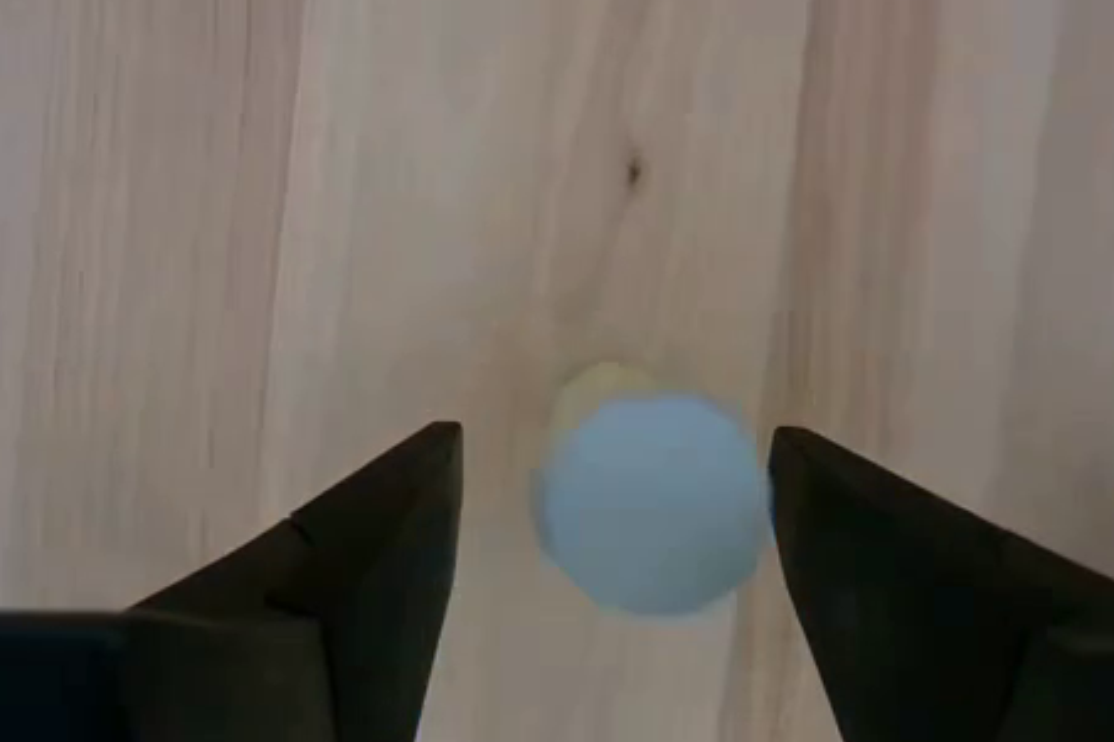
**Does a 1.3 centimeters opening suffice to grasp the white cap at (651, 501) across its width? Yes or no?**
no

